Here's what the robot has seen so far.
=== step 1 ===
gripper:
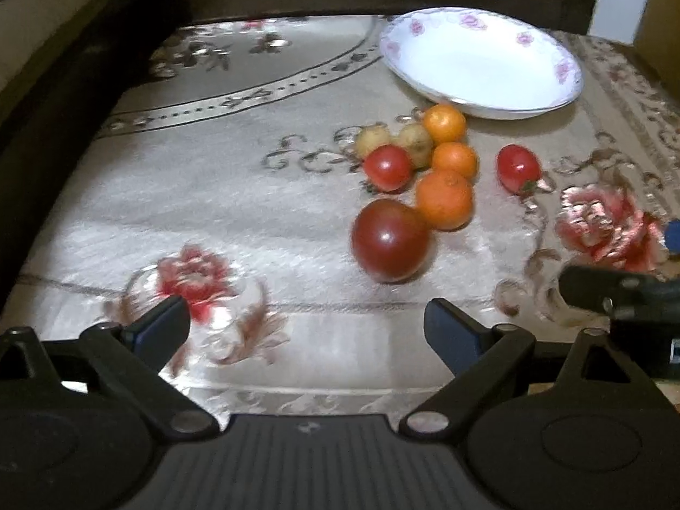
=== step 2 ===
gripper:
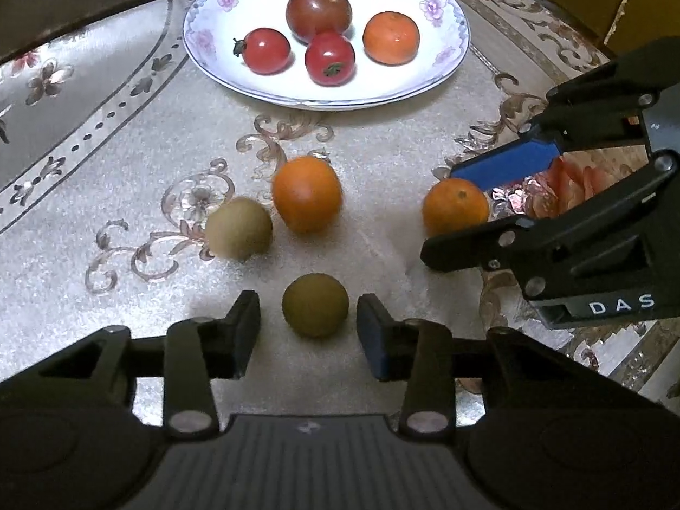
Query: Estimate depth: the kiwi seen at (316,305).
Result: about 5.7 in
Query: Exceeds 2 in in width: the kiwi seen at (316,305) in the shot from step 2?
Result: nope
